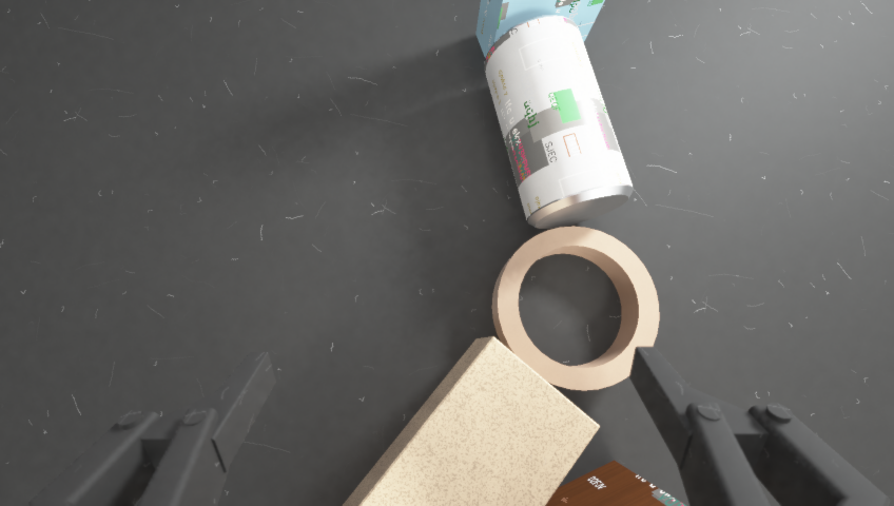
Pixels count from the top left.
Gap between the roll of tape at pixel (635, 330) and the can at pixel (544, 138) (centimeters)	0.4
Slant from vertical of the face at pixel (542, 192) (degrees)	35
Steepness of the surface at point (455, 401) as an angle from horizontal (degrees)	0
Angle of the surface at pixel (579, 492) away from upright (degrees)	0
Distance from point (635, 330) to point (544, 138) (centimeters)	13.0
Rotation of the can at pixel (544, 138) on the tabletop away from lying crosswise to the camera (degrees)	77
